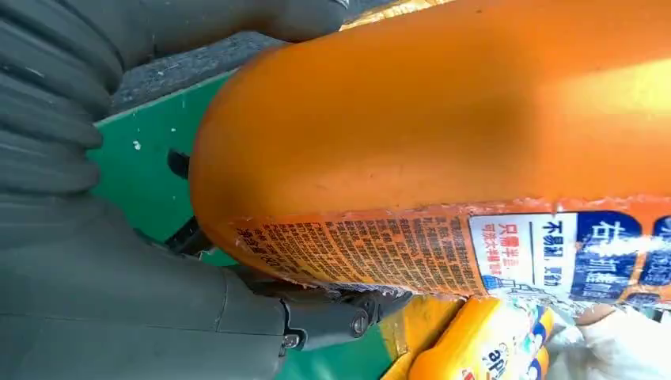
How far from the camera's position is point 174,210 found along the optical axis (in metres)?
0.189

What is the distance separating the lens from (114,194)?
0.170 m

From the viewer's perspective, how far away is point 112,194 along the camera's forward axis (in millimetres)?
169

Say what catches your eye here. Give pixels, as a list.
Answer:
- bottle [443, 119]

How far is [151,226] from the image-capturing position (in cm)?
18.3
